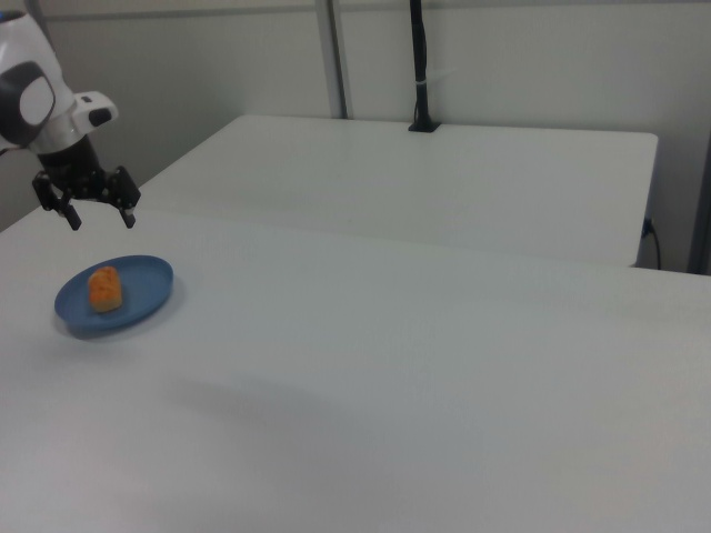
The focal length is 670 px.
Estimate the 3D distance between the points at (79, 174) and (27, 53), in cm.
18.8
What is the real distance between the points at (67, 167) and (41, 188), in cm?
9.3
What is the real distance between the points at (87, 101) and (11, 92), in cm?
16.6
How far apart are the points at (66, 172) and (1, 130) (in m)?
0.166
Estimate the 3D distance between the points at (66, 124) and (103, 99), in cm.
7.5
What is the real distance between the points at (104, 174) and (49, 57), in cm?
18.8
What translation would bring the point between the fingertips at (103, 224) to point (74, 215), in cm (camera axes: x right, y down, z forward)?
-4.5, -1.4, -0.4
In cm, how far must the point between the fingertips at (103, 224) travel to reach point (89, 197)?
6.7
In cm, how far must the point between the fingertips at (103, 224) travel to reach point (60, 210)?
6.7
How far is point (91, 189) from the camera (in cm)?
100.5
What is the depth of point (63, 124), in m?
0.917
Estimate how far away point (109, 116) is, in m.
0.964
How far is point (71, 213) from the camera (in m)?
1.067
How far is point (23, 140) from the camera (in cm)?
83.1
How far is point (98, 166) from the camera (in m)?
0.997
